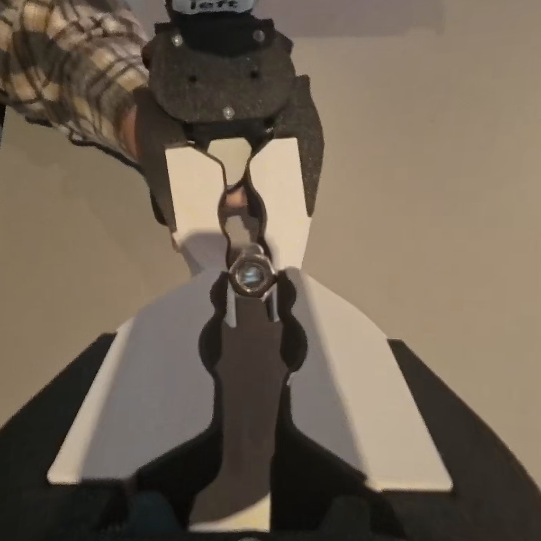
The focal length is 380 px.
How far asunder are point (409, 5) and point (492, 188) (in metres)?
0.188

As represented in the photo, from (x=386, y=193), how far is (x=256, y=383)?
7.24 inches

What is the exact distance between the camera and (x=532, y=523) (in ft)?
0.187

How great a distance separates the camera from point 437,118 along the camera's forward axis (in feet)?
1.124

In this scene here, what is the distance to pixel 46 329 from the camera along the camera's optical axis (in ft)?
0.921

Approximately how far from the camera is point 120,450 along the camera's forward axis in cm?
6.3

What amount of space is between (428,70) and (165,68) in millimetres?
262

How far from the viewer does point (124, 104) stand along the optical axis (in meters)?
0.241

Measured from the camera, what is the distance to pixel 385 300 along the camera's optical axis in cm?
29.7

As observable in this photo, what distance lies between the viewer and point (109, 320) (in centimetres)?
28.4

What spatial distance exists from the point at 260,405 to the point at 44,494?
8.91 inches

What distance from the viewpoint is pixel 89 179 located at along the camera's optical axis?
0.316m

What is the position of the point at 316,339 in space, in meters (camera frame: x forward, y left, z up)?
(0.093, -0.011, -0.017)

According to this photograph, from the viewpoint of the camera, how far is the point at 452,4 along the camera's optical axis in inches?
14.80

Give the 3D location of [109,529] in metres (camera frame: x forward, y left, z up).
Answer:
(0.055, 0.025, -0.041)

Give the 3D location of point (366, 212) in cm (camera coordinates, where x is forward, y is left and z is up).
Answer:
(31.7, -7.7, 4.5)
